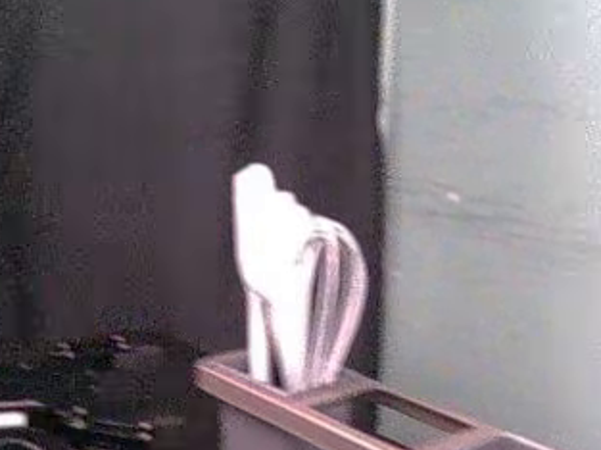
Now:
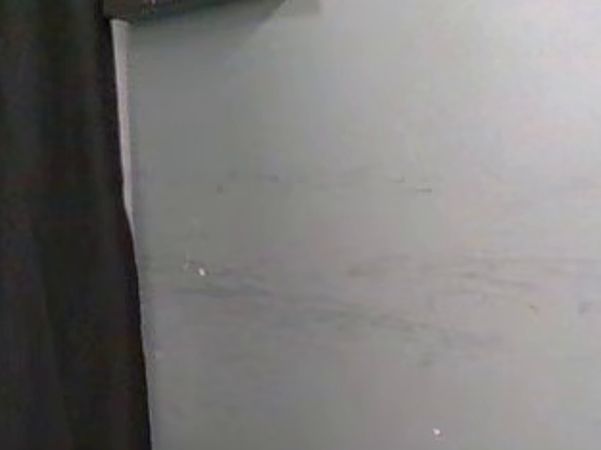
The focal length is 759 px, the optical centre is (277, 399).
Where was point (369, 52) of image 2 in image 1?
out of view
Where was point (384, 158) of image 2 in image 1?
out of view
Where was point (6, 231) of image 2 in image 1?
[271, 149]
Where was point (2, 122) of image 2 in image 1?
[277, 43]
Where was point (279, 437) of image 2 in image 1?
[516, 362]
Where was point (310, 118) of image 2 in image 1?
[594, 46]
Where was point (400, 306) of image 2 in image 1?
out of view
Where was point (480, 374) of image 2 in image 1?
out of view
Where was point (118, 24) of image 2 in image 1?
out of view
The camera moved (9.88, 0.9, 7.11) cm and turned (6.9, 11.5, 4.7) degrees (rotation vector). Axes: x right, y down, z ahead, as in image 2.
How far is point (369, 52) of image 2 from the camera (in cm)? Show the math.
Same point in image 1: out of view, so can't triangulate
Estimated depth ≈ 71.7 cm
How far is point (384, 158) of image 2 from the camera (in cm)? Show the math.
Same point in image 1: out of view, so can't triangulate
Estimated depth ≈ 73.2 cm
